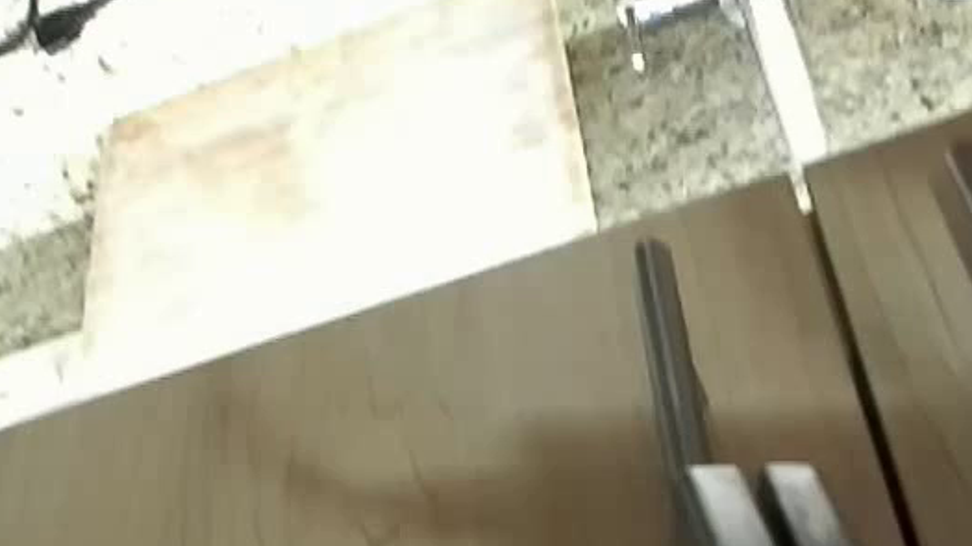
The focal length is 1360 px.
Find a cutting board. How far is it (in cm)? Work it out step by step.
Location: (369, 169)
Edge pixels: (92, 254), (571, 95)
Apparent span = sqrt((571 - 92)^2 + (254 - 95)^2) = 505 px
True span: about 37.9 cm
Depth = focal length * true span / apparent span = 1360 * 37.9 / 505 = 102.1 cm
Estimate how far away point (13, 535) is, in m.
0.449
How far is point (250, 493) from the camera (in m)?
0.416
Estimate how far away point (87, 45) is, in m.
1.053
